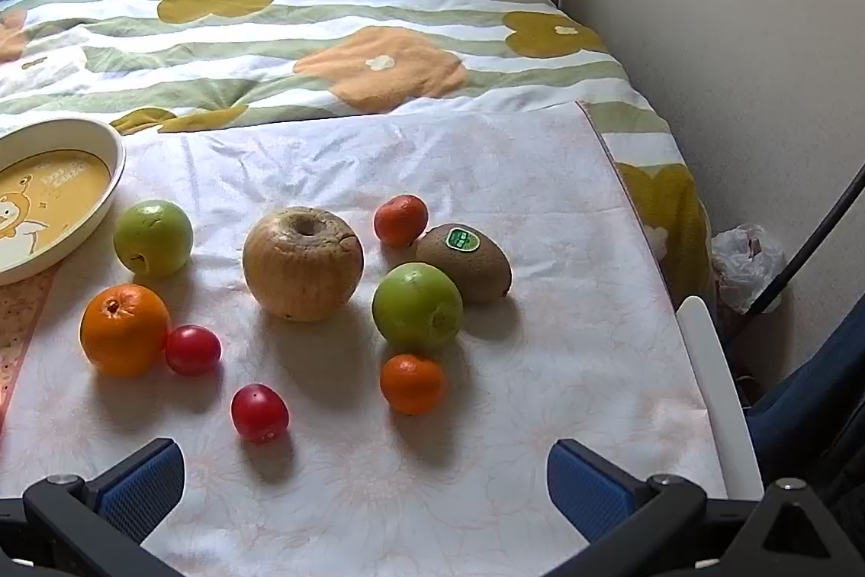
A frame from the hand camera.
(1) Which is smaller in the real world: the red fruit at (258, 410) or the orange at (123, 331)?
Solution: the red fruit
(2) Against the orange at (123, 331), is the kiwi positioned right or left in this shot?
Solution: right
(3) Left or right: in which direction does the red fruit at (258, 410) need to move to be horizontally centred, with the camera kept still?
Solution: right
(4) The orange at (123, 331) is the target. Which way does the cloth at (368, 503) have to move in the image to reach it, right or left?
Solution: left
